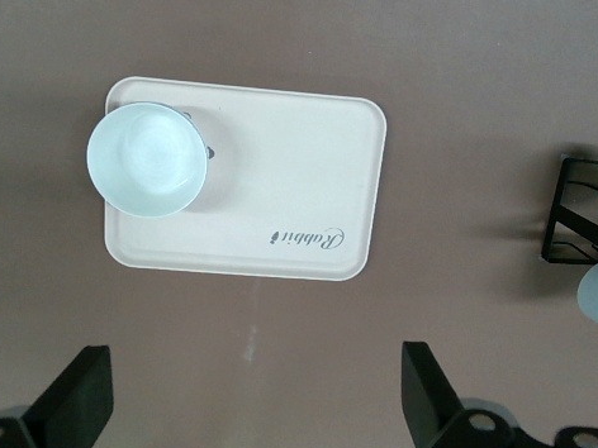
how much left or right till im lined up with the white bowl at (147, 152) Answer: Roughly 14.4 cm left for the white bowl at (147, 152).
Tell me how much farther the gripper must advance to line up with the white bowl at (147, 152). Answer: 37.0 cm ahead.
